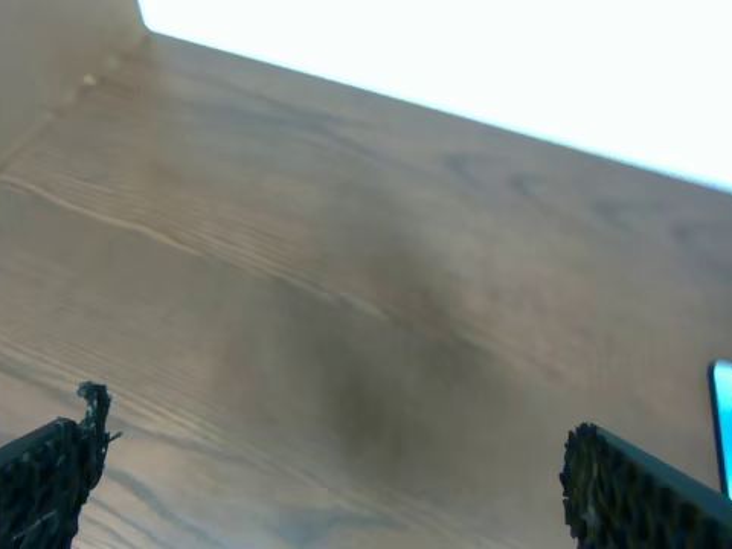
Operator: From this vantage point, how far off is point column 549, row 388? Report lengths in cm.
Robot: 49.6
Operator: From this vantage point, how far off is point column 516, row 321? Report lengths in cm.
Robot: 53.3
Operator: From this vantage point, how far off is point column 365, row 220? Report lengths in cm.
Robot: 58.7
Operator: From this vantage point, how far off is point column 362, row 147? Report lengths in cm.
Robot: 65.2
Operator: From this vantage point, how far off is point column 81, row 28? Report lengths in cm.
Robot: 62.5
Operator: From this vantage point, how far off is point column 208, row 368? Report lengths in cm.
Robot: 47.2
